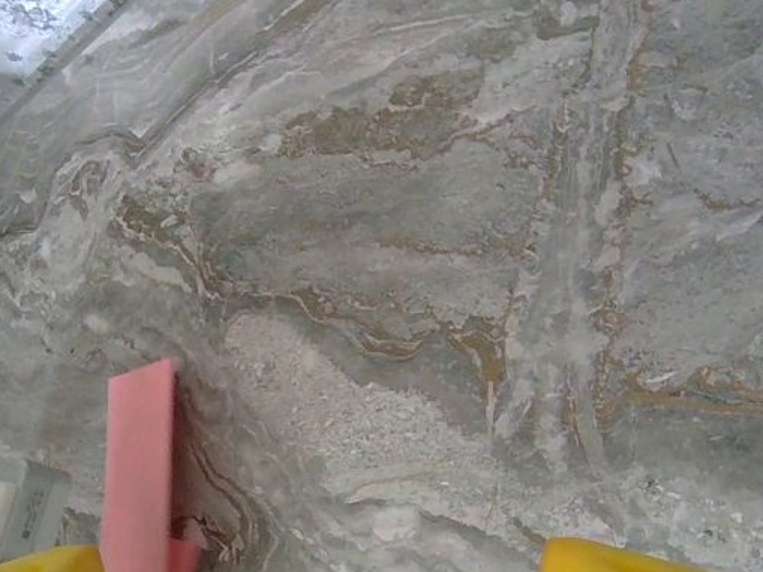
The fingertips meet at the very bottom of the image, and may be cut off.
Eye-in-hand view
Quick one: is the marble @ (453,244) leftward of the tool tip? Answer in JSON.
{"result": false}
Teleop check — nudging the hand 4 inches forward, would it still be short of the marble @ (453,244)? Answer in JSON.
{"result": true}
